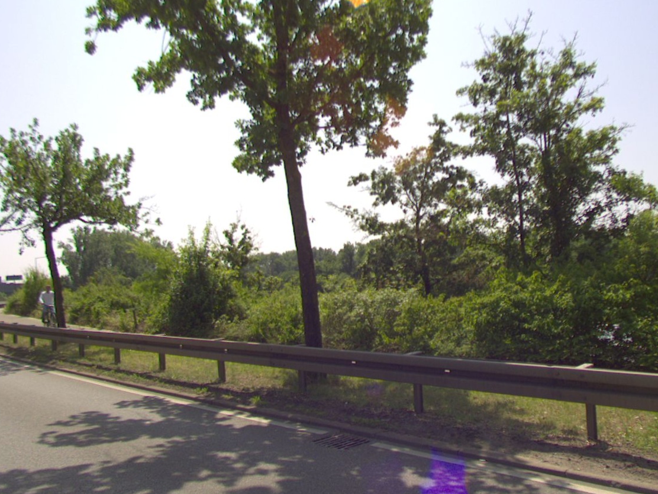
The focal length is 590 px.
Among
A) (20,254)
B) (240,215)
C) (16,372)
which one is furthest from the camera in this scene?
(20,254)

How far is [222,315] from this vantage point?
17.7 meters

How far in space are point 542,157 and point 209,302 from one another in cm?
985

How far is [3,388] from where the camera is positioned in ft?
33.5

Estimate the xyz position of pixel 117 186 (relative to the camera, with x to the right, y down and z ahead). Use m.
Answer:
(-6.62, -1.82, 19.03)

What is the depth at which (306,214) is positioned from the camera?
889cm

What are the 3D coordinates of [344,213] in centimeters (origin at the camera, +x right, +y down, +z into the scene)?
(55, -108, 2010)

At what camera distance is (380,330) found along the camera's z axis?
40.0ft

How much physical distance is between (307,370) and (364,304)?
214 inches

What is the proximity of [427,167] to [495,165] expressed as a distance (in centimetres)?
602

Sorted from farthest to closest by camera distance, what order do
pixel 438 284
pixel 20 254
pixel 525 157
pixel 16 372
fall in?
1. pixel 20 254
2. pixel 438 284
3. pixel 16 372
4. pixel 525 157

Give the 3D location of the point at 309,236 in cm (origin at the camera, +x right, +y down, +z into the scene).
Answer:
(-28, -15, 890)

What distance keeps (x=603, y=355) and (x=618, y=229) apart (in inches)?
176

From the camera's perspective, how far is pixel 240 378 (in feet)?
31.8

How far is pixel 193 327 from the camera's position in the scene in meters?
17.5

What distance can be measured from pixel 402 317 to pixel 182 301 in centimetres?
805

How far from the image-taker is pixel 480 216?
42.1 feet

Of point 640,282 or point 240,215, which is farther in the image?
point 240,215

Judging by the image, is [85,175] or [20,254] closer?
[85,175]

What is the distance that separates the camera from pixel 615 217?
33.5ft

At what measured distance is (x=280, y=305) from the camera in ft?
57.2

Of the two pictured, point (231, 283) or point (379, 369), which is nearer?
point (379, 369)

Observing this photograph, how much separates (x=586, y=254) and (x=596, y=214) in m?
0.87
